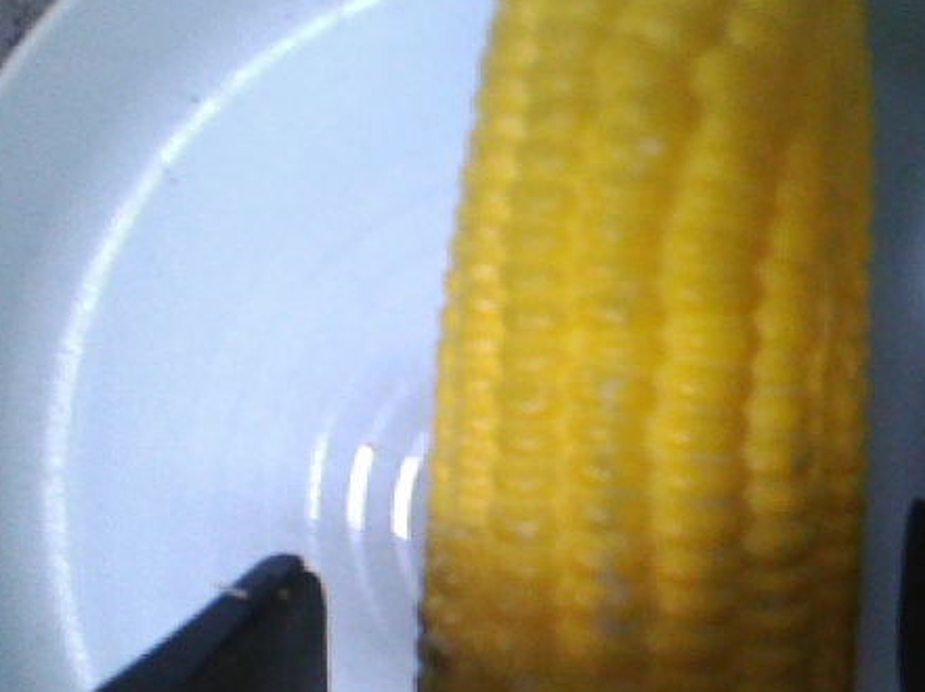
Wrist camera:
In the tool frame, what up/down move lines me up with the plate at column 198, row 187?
1.5 inches up.

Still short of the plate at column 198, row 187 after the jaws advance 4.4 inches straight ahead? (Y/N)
N.

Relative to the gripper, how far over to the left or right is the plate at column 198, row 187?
2.4 inches left.

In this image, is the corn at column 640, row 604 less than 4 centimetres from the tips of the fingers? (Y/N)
Y.

